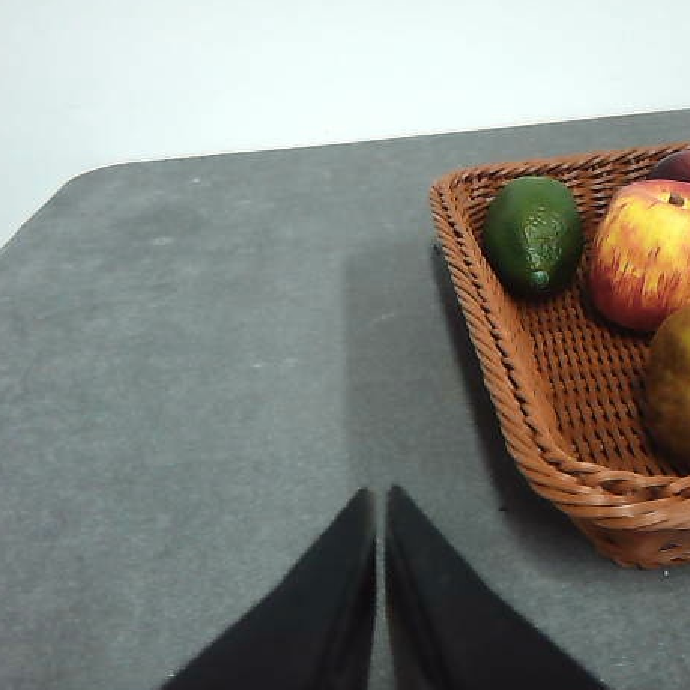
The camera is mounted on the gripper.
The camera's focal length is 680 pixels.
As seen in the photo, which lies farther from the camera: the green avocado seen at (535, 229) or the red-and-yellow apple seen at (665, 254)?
I'd go with the green avocado.
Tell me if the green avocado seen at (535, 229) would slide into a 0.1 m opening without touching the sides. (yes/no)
Yes
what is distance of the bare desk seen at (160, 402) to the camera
Roughly 35.2 cm from the viewpoint.
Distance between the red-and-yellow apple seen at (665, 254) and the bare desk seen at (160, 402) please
It comes to 25.5 cm.
